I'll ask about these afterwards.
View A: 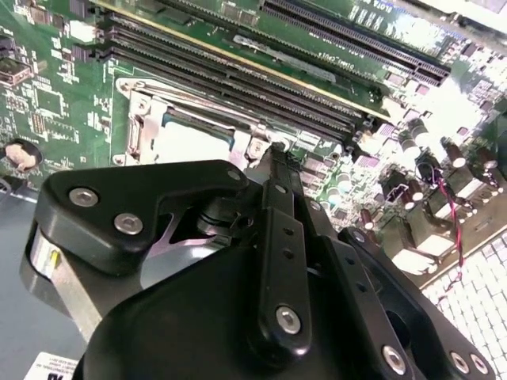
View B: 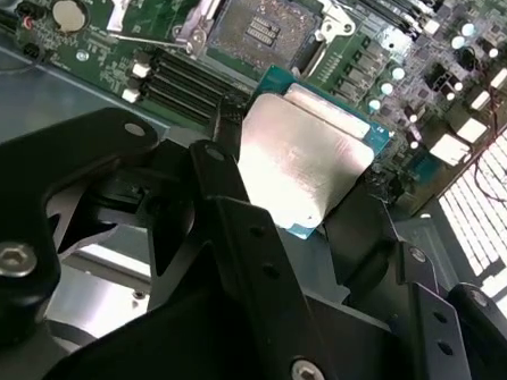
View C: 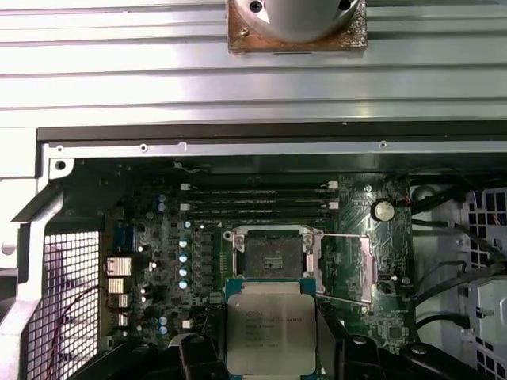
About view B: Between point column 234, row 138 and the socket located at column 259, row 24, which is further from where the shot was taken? The socket located at column 259, row 24
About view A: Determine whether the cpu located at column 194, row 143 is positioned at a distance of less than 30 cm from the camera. Yep
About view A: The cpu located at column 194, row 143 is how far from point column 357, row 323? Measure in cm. Around 13.9 cm
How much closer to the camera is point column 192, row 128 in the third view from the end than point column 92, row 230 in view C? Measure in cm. 10.3 cm
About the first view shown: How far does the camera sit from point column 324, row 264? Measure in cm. Around 9.2 cm
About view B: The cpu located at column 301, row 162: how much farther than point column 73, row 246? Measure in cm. Around 4.8 cm
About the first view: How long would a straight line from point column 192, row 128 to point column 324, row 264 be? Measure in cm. Around 11.6 cm
